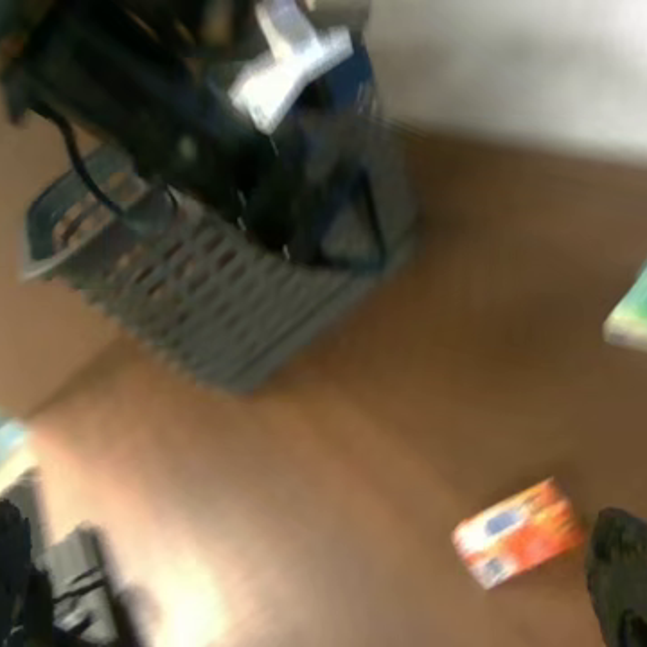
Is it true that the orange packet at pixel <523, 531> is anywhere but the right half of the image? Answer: no
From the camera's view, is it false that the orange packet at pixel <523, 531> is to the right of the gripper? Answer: no
